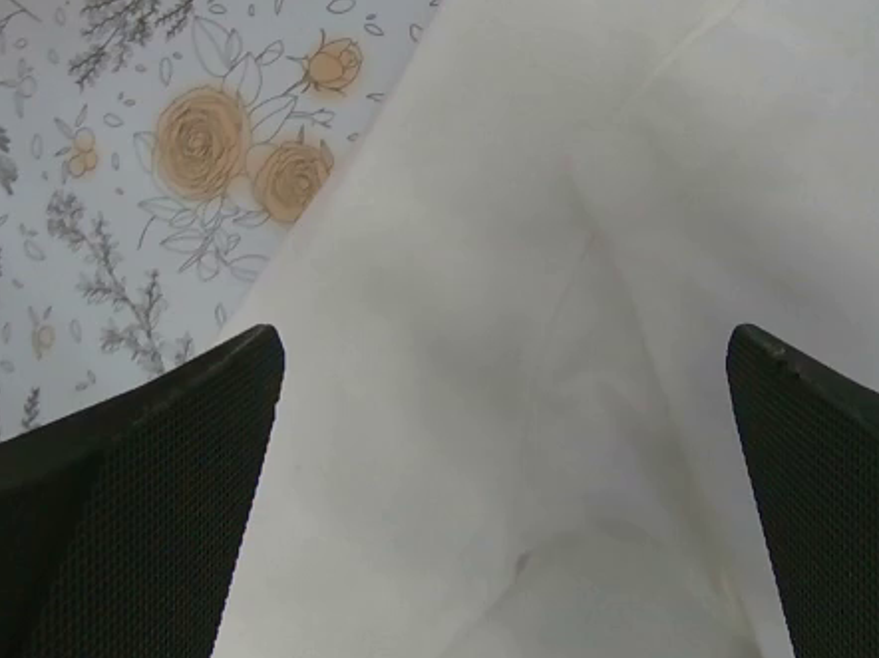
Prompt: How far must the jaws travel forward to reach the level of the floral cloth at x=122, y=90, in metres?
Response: 0.138 metres ahead.

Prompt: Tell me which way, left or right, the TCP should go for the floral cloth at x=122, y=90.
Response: Easy: left.

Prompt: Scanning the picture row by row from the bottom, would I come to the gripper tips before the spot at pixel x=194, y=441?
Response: No.

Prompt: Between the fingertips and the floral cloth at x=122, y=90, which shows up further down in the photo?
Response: The fingertips are further down in the photo.

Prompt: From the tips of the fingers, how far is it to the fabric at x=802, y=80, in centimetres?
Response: Distance is 11.4 centimetres.

